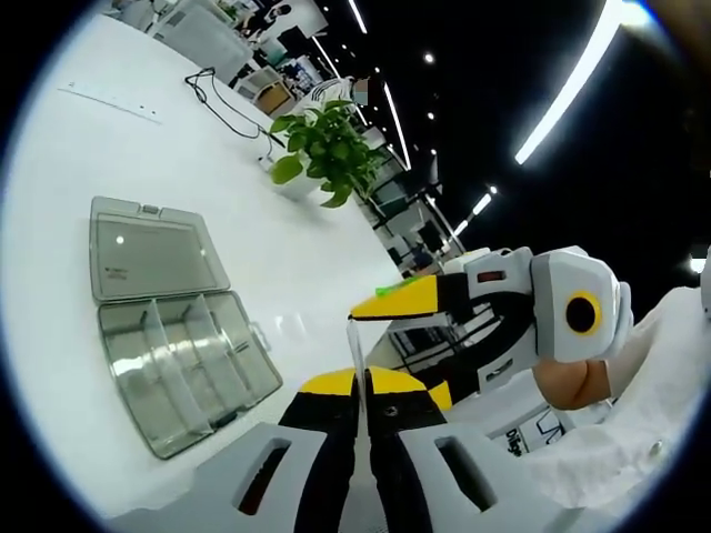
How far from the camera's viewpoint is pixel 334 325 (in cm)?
47.2

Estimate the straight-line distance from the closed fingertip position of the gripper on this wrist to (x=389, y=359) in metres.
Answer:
2.58

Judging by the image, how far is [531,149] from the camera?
1.72 meters

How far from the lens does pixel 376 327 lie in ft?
2.22

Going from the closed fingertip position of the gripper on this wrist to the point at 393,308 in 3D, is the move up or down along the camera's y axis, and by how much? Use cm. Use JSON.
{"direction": "up", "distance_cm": 3.7}

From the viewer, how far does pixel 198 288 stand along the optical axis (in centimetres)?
20.3

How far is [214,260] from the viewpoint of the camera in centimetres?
23.7

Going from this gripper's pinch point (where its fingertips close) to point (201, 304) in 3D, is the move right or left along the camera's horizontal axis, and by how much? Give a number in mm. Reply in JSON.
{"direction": "left", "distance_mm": 150}

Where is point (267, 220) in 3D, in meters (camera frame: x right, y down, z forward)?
(-0.199, -0.096, 0.466)

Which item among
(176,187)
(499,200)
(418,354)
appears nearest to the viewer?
(176,187)

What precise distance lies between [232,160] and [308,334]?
429 mm

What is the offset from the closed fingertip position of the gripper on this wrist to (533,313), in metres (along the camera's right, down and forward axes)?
(0.120, -0.024, 0.016)

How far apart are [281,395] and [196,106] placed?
68.4 cm

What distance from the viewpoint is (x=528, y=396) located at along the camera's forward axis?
1375mm

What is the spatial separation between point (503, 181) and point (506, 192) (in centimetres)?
21.6

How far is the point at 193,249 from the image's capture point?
224 mm

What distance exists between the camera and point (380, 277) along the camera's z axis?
112.0 centimetres

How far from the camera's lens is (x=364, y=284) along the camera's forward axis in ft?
2.70

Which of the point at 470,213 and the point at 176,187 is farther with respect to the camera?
the point at 470,213

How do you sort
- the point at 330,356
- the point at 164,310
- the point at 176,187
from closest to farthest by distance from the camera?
the point at 164,310 → the point at 176,187 → the point at 330,356

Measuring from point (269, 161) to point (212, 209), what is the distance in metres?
0.37

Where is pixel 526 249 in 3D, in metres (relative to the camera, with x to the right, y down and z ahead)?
(0.118, -0.011, 0.136)

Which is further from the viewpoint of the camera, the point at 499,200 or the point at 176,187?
the point at 499,200

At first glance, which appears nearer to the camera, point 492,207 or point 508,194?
point 508,194

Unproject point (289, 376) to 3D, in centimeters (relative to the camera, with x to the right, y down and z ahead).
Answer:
(-9.6, 15.0, 28.0)

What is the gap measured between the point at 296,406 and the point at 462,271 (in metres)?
0.11

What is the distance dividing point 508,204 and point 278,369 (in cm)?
433.7
